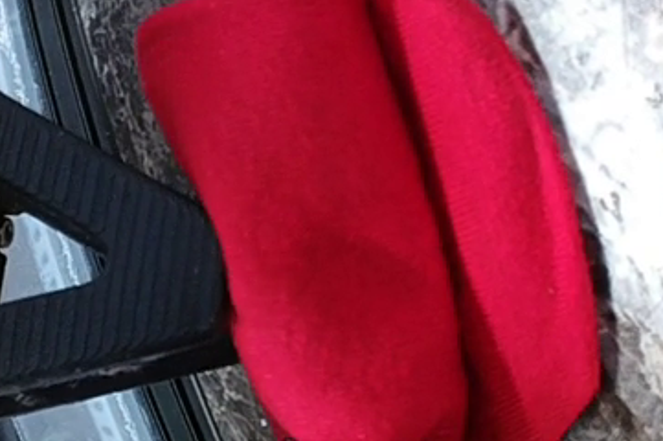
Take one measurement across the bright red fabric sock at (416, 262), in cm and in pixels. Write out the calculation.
True size ≈ 4.2 cm
Edge pixels: (233, 327), (573, 207)
Size in the image = sqrt((573 - 233)^2 + (327 - 207)^2) = 361 px
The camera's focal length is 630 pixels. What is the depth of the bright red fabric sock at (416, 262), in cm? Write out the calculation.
Distance = focal length * true size / size in the image = 630 * 4.2 / 361 = 7.3 cm
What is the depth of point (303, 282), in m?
0.072
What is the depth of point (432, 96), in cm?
7.2
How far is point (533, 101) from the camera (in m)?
0.068
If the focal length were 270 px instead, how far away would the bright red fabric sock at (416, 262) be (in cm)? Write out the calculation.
Distance = focal length * true size / size in the image = 270 * 4.2 / 361 = 3.1 cm
